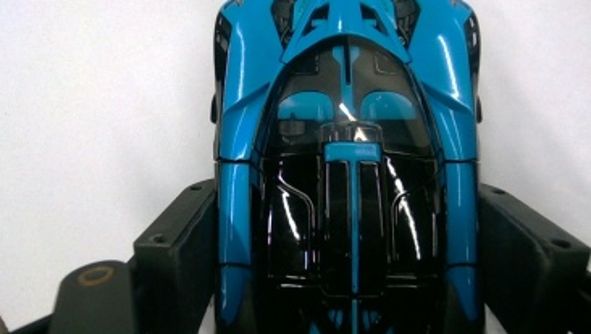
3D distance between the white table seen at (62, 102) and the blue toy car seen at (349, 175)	3.7 inches
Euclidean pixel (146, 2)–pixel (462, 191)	4.3 inches
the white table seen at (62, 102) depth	4.4 inches
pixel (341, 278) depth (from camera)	2.8 inches
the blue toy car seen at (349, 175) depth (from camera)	2.8 inches
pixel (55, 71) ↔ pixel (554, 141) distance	6.1 inches
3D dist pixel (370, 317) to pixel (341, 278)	0.4 inches
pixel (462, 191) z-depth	2.9 inches
